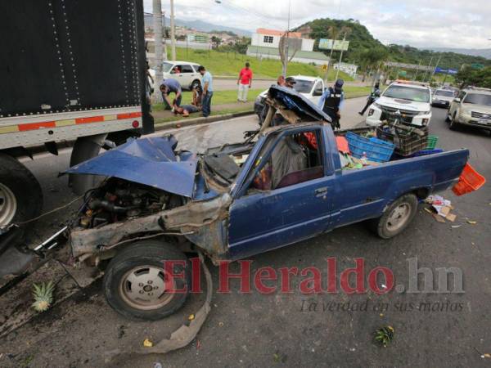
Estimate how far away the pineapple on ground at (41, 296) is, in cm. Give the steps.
Endpoints: (42, 282), (42, 312)
Actual size ≈ 28.4 cm
Size in the image = 312 − 282 = 30 px
Focal length ≈ 290 px
Distance from the camera = focal length × actual size ÷ size in the image = 290 × 28.4 ÷ 30 = 274.5 cm
